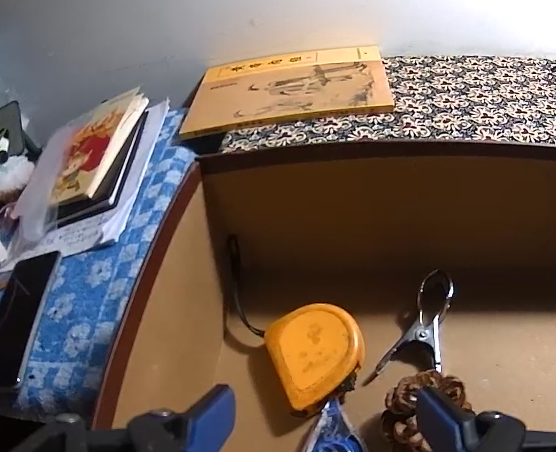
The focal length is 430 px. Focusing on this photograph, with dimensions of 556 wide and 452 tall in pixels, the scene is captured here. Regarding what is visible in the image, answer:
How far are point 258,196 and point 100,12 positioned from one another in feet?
1.594

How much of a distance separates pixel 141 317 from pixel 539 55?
0.646 metres

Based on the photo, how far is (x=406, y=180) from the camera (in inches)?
9.69

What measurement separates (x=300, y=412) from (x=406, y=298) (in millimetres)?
107

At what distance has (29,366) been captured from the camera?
328 mm

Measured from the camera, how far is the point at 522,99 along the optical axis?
1.472 ft

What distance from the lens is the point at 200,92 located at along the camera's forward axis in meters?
0.564

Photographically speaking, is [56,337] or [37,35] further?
[37,35]

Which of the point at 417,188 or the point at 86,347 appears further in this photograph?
the point at 86,347

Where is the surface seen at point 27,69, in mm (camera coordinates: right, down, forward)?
(-421, -273, 593)

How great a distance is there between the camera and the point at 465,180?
238mm

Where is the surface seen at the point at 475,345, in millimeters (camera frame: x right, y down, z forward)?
(126, 74, 245)

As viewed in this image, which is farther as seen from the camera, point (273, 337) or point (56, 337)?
point (56, 337)

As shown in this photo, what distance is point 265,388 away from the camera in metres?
0.257

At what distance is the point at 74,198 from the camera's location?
1.504 ft

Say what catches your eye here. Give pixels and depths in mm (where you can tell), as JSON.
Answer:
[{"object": "open brown drawer", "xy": [433, 229], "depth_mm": 267}, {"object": "metal clip", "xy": [418, 332], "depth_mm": 245}, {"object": "yellow book", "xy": [289, 91], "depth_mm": 513}, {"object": "pinecone", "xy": [411, 401]}]

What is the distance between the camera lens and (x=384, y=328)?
0.878 ft

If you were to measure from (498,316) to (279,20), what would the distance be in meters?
0.489
